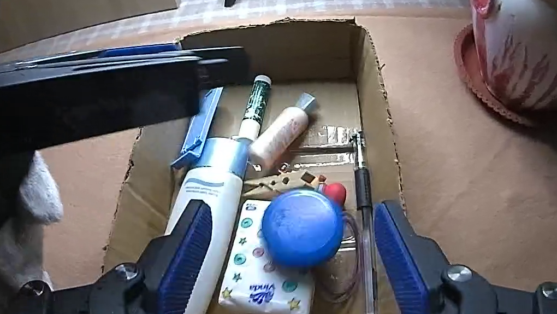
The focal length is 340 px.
The blue lid at 303,224 width?
=> 1.8 inches
Nearer to camera: the white bottle at 291,123, or the blue lid at 303,224?
=> the blue lid
Estimate the true distance between the white bottle at 291,123 and the blue lid at 303,224.
=> 3.8 inches
